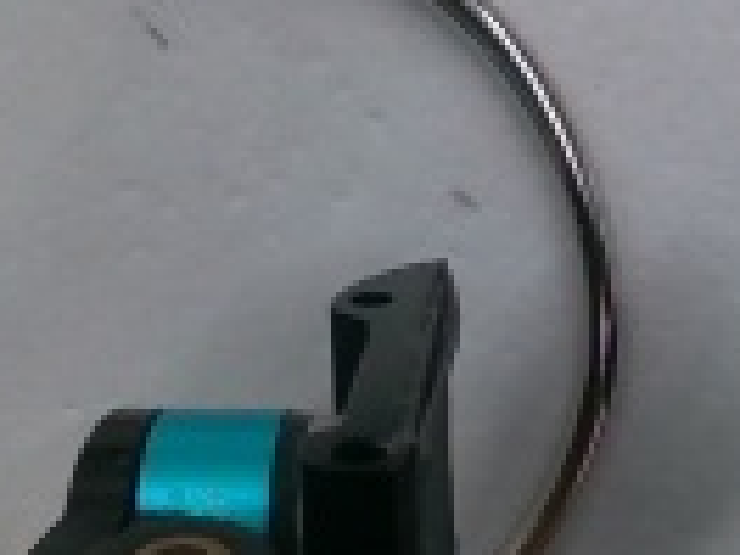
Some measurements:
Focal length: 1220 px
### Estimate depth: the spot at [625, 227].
About 11.3 centimetres.

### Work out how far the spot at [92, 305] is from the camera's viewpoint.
About 12.1 centimetres.

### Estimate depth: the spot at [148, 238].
About 11.9 centimetres.

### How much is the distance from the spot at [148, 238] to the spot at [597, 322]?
About 4.3 centimetres.

